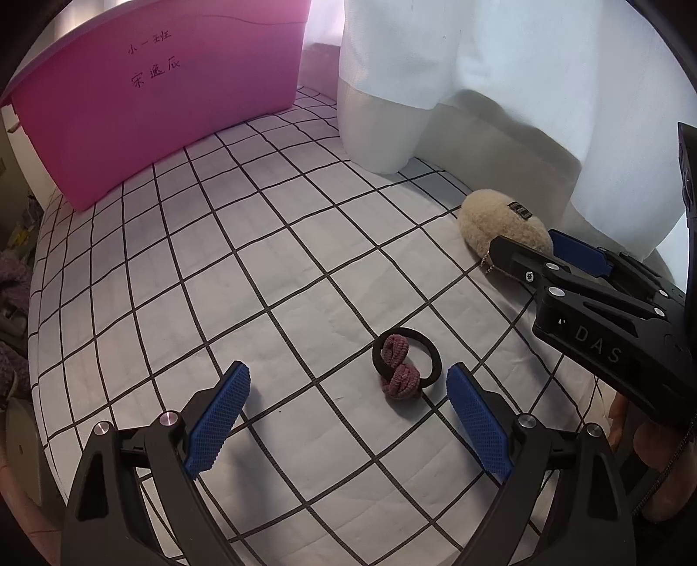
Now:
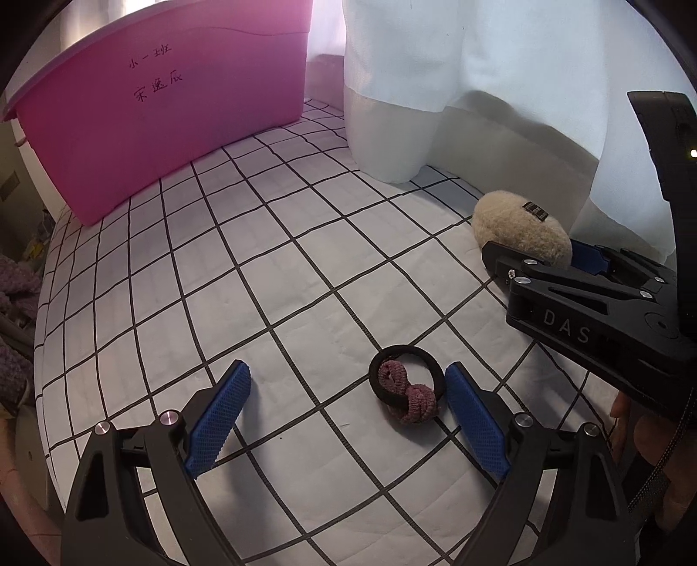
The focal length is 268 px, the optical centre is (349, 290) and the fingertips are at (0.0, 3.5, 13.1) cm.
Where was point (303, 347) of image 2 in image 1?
[300, 327]
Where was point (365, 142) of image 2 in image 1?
[357, 135]
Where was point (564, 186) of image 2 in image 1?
[546, 187]
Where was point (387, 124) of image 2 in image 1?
[380, 119]
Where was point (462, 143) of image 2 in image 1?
[450, 138]
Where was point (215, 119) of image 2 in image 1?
[210, 105]
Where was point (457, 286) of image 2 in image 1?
[440, 273]
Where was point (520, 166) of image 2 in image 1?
[504, 164]
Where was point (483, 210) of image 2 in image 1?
[470, 206]
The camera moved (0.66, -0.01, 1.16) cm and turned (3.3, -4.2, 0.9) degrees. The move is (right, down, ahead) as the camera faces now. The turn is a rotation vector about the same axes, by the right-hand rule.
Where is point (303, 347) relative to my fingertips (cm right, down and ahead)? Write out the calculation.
Same point in image 1: (300, 327)
Lens distortion: small
Corrected for the turn = (300, 327) rotated by (-3.3, 4.2, -0.9) degrees = (320, 343)
Parallax in x = 320 - 303 = 17 px
Pixels from centre = 320 - 349 = -29 px
Depth = (focal length * move right - pixels from centre * move ahead) / parallax = (268 * 0.66 - (-29) * 1.16) / 17 = (176.88 - (-33.64)) / 17 = 210.52 / 17 = 12.4 cm
Right of the camera = (x - centre x) * depth / focal length = (303 - 349) * 12.4 / 268 = -2.1 cm
Down from the camera = (y - centre y) * depth / focal length = (347 - 290) * 12.4 / 268 = 2.6 cm
Offset = (right, down, depth) - fingertips = (-2.1, 2.6, 12.4) - (0.0, 3.5, 13.1) = (-2.1, -0.9, -0.7) cm
Between the fingers? maybe
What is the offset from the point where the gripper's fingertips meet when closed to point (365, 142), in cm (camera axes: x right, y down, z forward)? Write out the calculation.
Same point in image 1: (357, 135)
Lens distortion: too large to triangulate
Depth by eye ≈ 19.6 cm
Right of the camera ≈ 1.3 cm
Down from the camera ≈ -12.2 cm
Offset = (right, down, depth) - fingertips = (1.3, -12.2, 19.6) - (0.0, 3.5, 13.1) = (1.3, -15.7, 6.5) cm
Between the fingers? no
